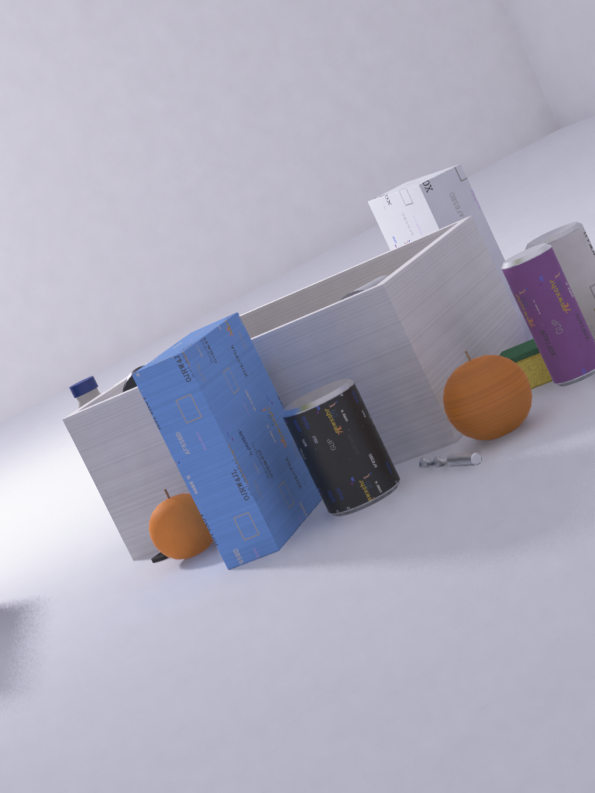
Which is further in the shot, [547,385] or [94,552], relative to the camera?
[94,552]

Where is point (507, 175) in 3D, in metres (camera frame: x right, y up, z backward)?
(0.534, 0.564, -4.615)

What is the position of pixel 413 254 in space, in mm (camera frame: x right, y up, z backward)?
(129, 158, -2017)

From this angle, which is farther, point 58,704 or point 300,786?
point 58,704

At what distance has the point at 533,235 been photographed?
310.4cm

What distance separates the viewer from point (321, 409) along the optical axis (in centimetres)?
164.2

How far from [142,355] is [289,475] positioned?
9.037 feet

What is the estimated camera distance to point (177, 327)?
15.579 ft

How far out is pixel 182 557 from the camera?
5.887ft

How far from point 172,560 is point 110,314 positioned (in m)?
2.87

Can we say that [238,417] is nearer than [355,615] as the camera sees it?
No

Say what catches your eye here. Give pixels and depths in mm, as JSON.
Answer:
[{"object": "can", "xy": [341, 447], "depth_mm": 1648}]

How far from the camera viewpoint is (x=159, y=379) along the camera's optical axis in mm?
1640

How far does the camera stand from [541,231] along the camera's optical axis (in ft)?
10.17

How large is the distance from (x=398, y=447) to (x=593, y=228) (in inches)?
45.47

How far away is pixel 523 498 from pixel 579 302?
0.52 metres

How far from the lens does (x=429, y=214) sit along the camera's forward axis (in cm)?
207.2

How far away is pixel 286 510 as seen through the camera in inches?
66.87
